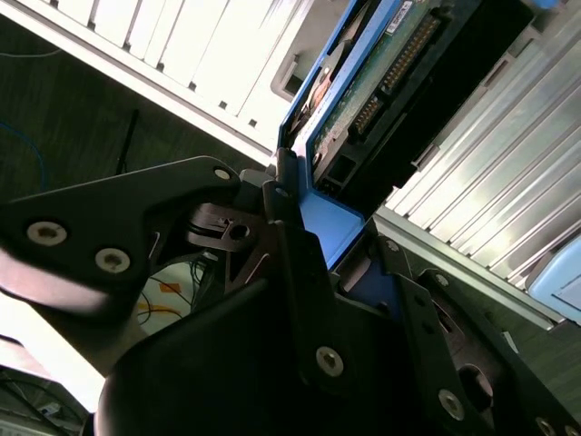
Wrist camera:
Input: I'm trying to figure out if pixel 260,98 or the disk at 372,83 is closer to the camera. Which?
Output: disk at 372,83
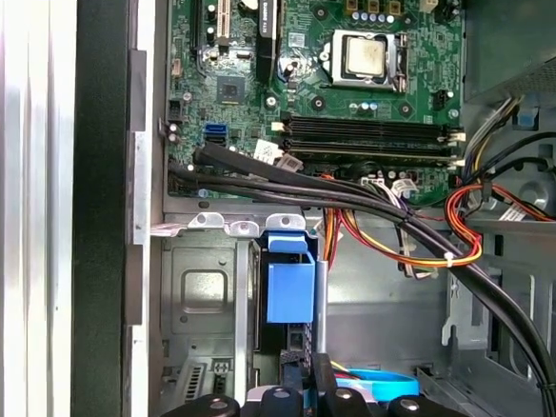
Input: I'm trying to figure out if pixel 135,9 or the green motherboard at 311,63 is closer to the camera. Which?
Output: pixel 135,9
